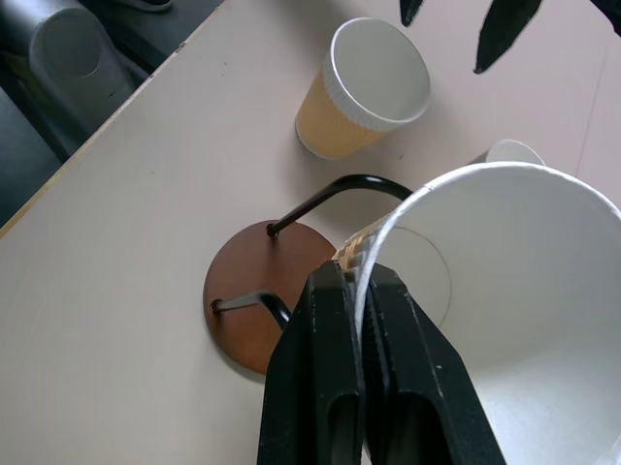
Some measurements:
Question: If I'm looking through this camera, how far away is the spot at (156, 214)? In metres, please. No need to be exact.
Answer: Approximately 0.25 m.

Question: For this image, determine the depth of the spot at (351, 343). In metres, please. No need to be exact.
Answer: 0.06 m, roughly.

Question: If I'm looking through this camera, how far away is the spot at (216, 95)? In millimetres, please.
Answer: About 288 mm from the camera.

